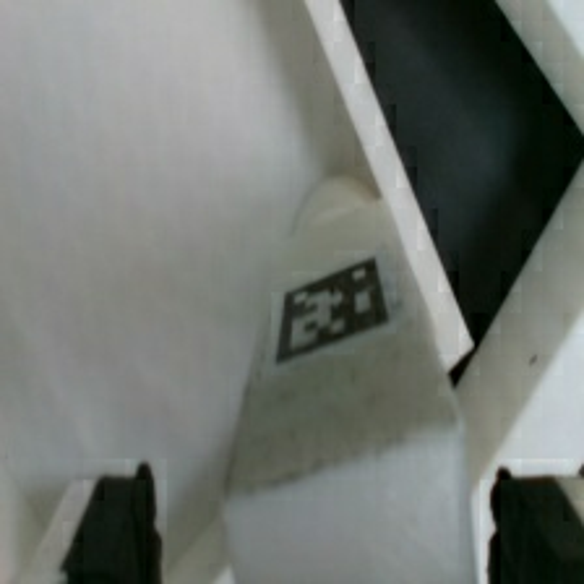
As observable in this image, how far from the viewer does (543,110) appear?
12.5 cm

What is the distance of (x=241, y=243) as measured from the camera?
0.141m

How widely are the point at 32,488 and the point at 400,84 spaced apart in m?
0.164

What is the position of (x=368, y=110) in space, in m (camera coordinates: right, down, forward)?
(0.022, -0.031, 0.127)

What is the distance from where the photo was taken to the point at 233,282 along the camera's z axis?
14.4 centimetres

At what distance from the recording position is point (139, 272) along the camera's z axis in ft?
0.477

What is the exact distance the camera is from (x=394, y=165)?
127 millimetres

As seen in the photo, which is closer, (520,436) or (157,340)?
(520,436)

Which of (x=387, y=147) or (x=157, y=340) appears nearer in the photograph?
(x=387, y=147)

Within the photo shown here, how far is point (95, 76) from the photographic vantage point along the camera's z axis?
133mm

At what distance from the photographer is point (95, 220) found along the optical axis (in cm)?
14.3

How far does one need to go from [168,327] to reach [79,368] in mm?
36

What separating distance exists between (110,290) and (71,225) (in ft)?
0.058

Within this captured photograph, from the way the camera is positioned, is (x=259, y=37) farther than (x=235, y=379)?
No

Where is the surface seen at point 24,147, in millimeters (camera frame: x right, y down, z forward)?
(-91, -27, 139)

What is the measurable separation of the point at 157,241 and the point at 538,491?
0.387 feet

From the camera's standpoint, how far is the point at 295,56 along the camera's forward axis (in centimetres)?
12.8

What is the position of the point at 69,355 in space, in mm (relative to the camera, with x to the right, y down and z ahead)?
(-84, 14, 153)

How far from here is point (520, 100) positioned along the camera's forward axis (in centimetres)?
12.5

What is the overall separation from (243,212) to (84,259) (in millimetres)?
58

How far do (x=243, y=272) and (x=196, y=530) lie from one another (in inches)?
2.56
